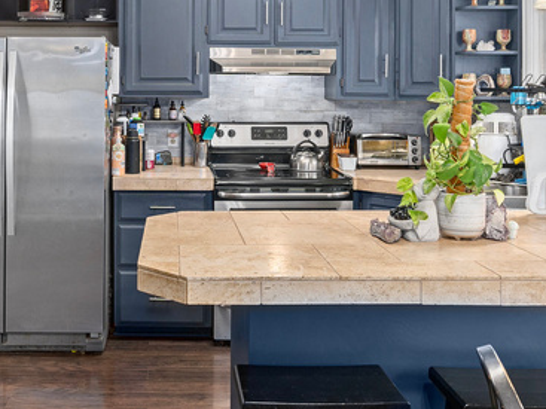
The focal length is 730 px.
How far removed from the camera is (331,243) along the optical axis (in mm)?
2415

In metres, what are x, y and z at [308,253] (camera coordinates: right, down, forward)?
(0.10, 0.14, 2.26)

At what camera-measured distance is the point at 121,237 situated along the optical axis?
412 cm

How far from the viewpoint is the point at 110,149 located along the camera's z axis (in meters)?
4.08

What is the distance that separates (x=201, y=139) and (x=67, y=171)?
1.07 meters

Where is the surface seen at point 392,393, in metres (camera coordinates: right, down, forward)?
(0.29, 0.47, 2.02)

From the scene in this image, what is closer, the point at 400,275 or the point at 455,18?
the point at 400,275

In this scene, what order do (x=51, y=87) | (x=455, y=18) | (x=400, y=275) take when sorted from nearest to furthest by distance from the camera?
(x=400, y=275), (x=51, y=87), (x=455, y=18)

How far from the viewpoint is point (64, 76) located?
146 inches

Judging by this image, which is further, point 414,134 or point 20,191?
point 414,134

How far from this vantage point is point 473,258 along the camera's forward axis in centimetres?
227

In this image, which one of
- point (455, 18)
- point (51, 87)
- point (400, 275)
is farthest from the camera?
point (455, 18)

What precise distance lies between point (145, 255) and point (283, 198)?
215 centimetres

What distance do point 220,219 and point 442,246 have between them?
796 mm

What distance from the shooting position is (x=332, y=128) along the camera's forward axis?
15.8 ft

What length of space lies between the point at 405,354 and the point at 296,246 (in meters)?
0.43

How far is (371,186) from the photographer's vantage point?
166 inches

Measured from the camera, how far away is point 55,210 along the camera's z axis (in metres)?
3.82

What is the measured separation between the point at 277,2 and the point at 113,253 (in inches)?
70.5

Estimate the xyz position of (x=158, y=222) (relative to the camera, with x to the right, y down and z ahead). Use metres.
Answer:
(-0.41, 0.06, 2.61)

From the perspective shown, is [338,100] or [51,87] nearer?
[51,87]

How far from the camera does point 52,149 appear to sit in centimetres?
376

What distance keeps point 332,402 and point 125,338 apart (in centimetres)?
249
